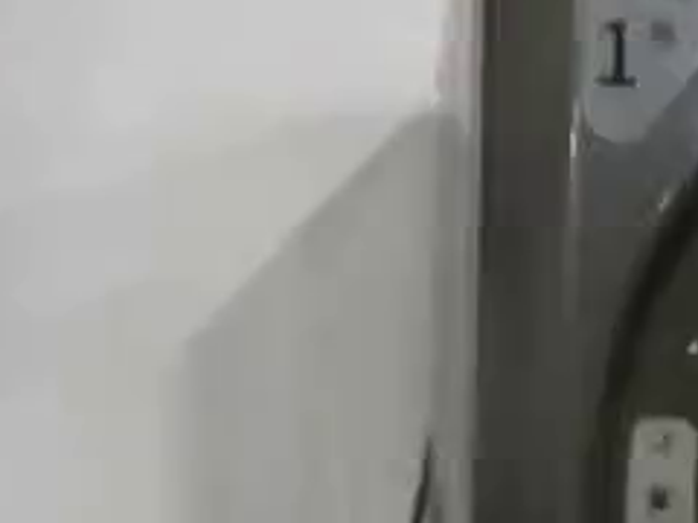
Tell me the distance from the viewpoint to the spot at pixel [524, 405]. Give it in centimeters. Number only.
44.9

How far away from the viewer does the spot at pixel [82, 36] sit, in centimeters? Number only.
125.9

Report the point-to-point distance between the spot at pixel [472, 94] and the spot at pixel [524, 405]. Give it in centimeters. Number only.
16.5

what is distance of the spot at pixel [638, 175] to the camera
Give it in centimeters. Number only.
44.8

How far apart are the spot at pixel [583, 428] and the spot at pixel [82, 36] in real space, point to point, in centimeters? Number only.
98.4

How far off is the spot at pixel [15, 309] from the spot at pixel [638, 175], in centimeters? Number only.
93.7

